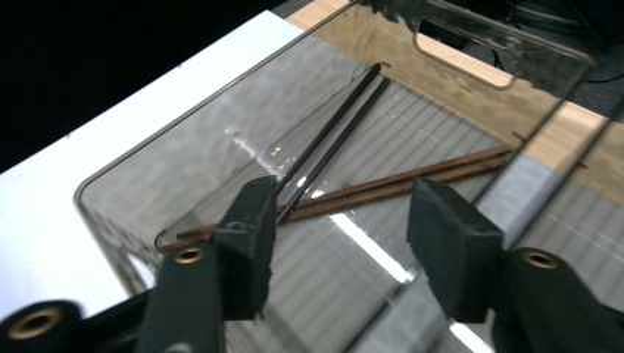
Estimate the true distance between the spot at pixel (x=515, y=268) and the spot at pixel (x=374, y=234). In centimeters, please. Just about 15.4 cm.
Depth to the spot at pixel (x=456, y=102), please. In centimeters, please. Depth: 26.1 cm.
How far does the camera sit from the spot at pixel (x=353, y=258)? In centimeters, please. Around 20.9 cm.
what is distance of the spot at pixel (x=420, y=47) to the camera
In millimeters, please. Depth: 264 mm.
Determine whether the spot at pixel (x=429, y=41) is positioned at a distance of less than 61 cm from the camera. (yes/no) Yes.
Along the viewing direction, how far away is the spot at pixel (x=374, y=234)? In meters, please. It's 0.216 m away.
